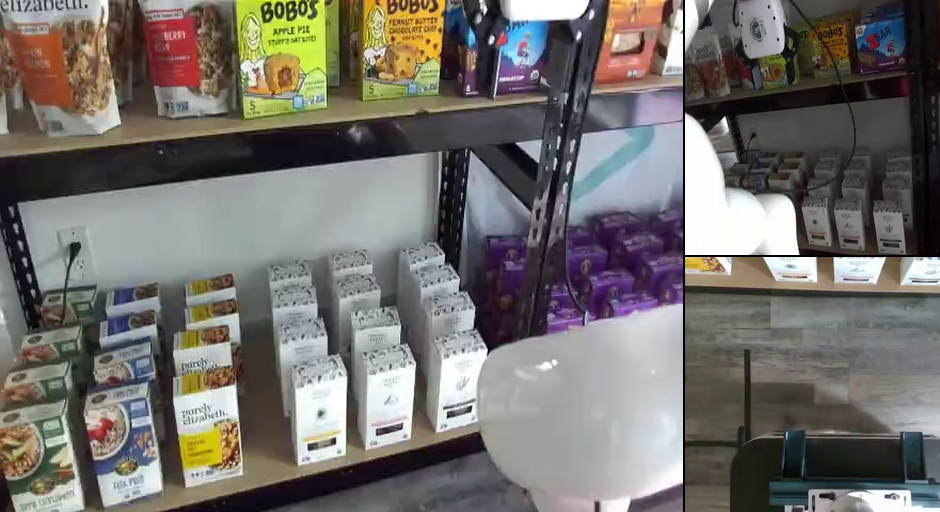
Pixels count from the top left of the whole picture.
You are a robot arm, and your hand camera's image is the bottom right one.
[INFO] foreground pick, the dark teal-bracketed mount at (795, 456) vs point (740, 270): dark teal-bracketed mount at (795, 456)
[INFO] lens-to-tan board at (751, 277) distance (centimetres): 95
[INFO] camera-to-point (730, 266) distance (centimetres): 94
[INFO] lens-to-point (714, 392) distance (centimetres): 102
[INFO] point (827, 480) or point (864, 293) in front: point (827, 480)
[INFO] point (844, 491) distance from lens (centimetres): 56
[INFO] real distance the dark teal-bracketed mount at (795, 456) to the tan board at (751, 277) (centimetres): 58
